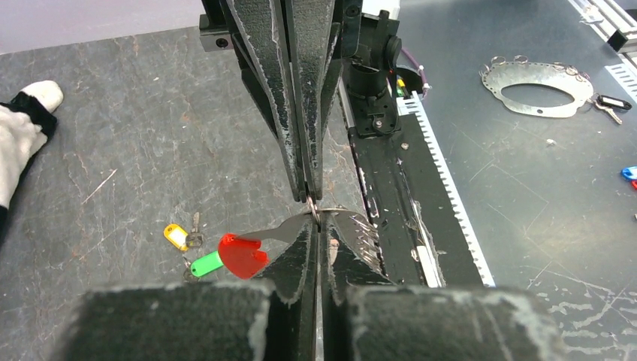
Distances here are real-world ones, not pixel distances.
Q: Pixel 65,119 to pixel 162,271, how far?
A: 36.0 cm
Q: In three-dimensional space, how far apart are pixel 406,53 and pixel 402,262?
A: 39.3 cm
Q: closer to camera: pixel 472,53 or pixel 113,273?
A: pixel 113,273
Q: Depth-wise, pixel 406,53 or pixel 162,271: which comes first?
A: pixel 162,271
